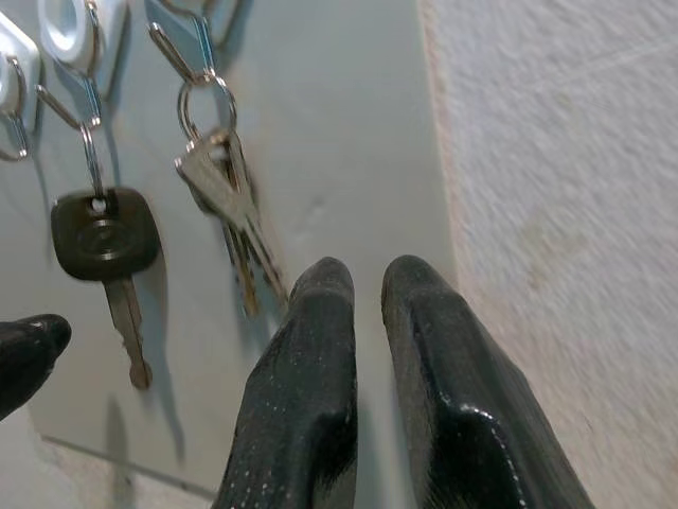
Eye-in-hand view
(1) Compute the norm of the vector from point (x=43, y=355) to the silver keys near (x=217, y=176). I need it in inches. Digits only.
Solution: 4.6
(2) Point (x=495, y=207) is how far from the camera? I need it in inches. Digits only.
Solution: 4.2
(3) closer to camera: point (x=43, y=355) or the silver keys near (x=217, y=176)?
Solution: silver keys near (x=217, y=176)
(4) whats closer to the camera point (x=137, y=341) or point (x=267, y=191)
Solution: point (x=267, y=191)
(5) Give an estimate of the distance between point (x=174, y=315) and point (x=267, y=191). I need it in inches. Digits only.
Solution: 2.9
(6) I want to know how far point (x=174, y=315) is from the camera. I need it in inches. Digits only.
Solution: 6.9
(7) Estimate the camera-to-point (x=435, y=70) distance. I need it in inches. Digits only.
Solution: 4.2
